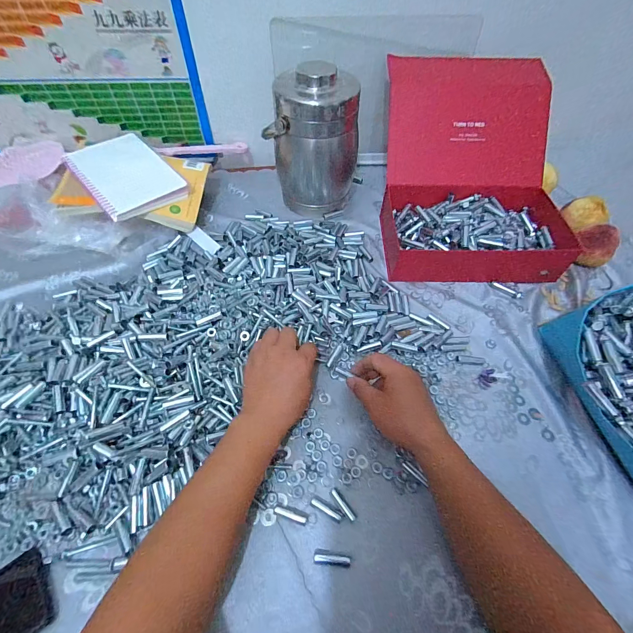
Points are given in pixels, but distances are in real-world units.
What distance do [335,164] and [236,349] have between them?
1.317 feet

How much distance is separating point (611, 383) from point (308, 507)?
0.380 m

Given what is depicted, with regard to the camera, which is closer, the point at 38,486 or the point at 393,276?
the point at 38,486

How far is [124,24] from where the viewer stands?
1.788 feet

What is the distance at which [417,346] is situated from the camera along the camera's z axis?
0.481m

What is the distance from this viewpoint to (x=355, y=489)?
37.9cm

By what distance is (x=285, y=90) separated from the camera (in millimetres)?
513

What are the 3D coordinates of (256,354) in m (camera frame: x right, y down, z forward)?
(-0.075, 0.048, 0.393)

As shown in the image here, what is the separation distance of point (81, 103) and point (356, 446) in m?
0.828

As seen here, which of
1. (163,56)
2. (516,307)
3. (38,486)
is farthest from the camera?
(163,56)

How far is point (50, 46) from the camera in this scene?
1.805ft

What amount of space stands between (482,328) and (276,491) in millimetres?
393

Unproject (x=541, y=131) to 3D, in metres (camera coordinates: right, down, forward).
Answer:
(0.413, -0.340, 0.575)

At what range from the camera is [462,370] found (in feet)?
1.538

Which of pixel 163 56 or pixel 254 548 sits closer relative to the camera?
pixel 254 548

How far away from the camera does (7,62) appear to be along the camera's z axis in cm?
55.5

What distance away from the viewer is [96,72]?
1.934 ft

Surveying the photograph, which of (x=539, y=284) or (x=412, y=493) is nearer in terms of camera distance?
(x=412, y=493)

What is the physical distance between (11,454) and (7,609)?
157 mm

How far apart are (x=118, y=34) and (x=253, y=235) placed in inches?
16.34

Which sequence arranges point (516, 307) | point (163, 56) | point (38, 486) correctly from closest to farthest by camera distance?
point (38, 486) < point (516, 307) < point (163, 56)

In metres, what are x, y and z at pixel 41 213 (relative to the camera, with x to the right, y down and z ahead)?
(-0.522, -0.195, 0.595)

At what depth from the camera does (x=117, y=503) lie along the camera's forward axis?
36.3 centimetres
